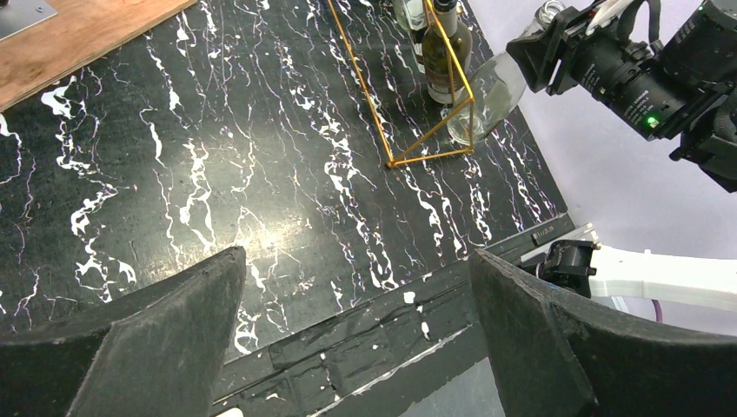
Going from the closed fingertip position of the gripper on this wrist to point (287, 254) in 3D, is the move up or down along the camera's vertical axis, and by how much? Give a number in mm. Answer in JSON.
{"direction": "down", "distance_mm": 39}

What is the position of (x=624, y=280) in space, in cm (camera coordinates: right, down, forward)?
(36.4, 9.4, 51.4)

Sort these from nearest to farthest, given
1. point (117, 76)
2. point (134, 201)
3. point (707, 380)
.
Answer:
1. point (707, 380)
2. point (134, 201)
3. point (117, 76)

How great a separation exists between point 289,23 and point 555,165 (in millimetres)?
636

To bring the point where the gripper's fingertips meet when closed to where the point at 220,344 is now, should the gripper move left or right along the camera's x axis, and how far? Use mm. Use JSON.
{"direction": "left", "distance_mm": 44}

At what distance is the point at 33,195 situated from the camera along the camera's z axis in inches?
15.61

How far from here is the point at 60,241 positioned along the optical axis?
1.294 ft

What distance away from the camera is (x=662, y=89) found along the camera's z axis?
13.21 inches

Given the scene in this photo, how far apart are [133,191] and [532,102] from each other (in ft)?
2.692

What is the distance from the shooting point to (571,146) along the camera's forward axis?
81.8cm

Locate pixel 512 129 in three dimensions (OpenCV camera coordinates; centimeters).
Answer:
(33.2, -18.3, 82.4)

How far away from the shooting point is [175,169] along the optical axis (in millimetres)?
472

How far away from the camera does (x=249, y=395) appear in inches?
17.14

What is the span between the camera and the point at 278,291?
1.589 feet

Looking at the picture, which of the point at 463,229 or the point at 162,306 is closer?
the point at 162,306

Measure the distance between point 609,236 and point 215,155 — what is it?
0.797 meters

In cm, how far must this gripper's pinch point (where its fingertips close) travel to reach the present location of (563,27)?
35.2

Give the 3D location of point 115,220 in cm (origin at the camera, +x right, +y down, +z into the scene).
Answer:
(-28.1, 0.9, 42.5)

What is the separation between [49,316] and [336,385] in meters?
0.323

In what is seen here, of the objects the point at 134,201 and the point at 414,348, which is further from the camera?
the point at 414,348

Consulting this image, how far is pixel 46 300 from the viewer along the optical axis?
37.5 centimetres

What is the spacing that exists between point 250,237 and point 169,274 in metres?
0.105

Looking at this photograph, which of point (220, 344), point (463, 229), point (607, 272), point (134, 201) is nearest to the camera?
point (220, 344)

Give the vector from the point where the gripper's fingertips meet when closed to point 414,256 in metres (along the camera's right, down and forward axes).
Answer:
(0.087, 0.053, 0.451)

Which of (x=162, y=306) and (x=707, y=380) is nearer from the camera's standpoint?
(x=707, y=380)

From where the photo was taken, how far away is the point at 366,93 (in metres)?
0.659

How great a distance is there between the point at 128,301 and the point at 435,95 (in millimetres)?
649
